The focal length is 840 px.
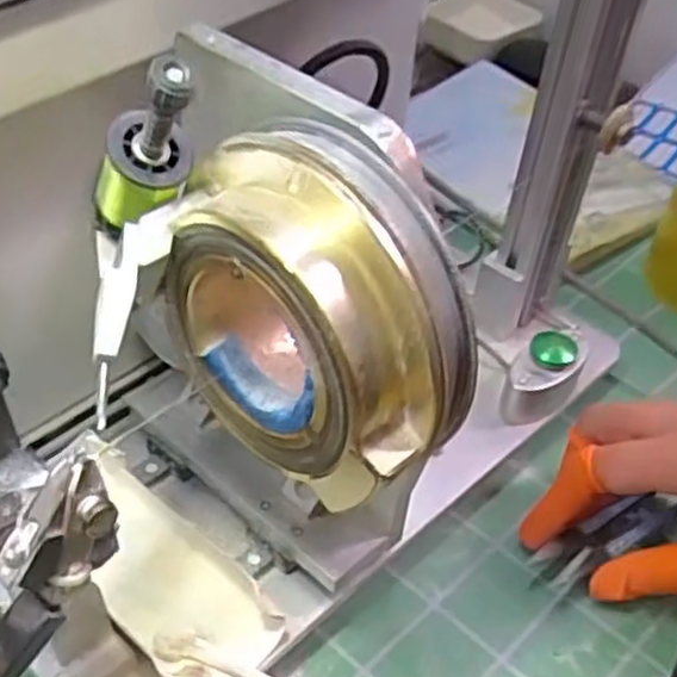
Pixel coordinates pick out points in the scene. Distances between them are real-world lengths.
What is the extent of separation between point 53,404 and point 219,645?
0.526 ft

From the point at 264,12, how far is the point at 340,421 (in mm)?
180

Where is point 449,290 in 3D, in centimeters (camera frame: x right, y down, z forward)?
(3.2, -1.2, 25.2)

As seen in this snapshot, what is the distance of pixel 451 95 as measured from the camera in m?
0.670

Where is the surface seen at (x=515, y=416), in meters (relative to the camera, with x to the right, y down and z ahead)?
(0.090, 0.043, 0.435)

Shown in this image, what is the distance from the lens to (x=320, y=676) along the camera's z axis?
341 millimetres

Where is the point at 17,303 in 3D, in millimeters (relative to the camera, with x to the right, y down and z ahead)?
(-150, -14, 389)

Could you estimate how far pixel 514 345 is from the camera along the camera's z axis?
1.588 ft

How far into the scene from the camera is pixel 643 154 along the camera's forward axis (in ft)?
2.213

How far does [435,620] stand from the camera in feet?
1.205

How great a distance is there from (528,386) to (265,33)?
0.652ft

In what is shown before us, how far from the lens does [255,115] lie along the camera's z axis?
28.9 centimetres

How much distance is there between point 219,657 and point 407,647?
8.8 centimetres

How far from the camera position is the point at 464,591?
38.0 cm

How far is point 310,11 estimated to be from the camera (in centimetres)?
38.5

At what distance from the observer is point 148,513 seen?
371 millimetres

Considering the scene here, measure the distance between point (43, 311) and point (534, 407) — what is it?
24.8cm
